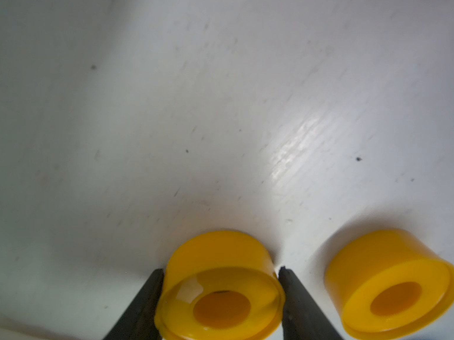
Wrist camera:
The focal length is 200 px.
How much higher or lower than the tool line is the yellow spool seen at (368,273), as seen by the wrist camera?
Answer: up 1.1 cm
Which direction, left or right, aligns the end effector with the yellow spool seen at (368,273)?
[A] left
[B] right
Answer: [B]
